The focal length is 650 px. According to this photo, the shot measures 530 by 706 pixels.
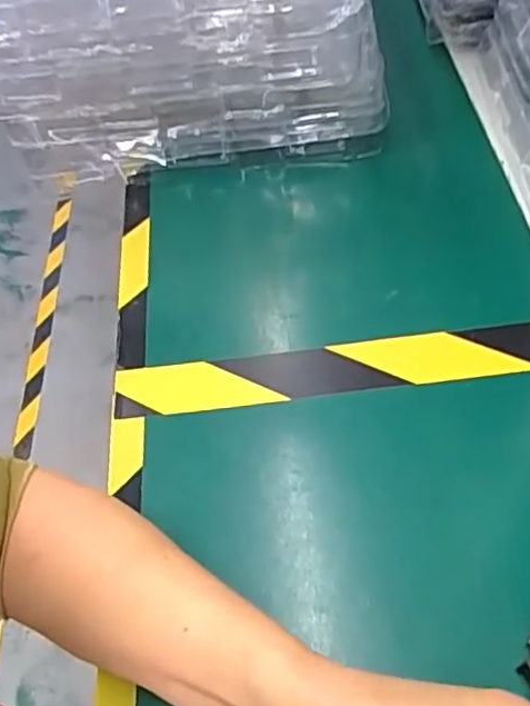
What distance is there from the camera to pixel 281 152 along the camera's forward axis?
557 millimetres

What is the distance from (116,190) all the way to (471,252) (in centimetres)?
126.5

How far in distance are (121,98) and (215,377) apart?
0.239 meters

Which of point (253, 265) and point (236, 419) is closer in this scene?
point (236, 419)

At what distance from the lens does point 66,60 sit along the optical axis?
19.49 inches

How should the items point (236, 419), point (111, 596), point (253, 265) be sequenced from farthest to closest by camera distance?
point (253, 265) > point (236, 419) > point (111, 596)

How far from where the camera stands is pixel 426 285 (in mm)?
616

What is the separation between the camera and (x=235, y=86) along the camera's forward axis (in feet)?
1.714

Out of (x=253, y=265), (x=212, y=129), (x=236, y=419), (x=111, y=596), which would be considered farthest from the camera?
(x=253, y=265)

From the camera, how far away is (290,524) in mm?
343

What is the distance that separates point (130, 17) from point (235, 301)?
9.57 inches

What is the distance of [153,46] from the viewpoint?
492 millimetres

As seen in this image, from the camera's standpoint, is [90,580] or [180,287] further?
[180,287]

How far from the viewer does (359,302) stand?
24.86 inches

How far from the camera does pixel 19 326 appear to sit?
156.0 cm

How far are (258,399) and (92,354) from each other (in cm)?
116.5

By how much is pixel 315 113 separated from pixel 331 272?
5.51 inches

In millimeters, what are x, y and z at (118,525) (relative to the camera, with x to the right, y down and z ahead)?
(-70, 83, 300)

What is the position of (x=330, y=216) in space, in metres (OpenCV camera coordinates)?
(0.057, -0.113, 0.589)

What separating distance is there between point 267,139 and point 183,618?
0.408 m

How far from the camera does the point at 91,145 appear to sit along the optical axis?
556 millimetres

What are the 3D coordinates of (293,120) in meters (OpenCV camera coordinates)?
(0.023, -0.175, 0.540)
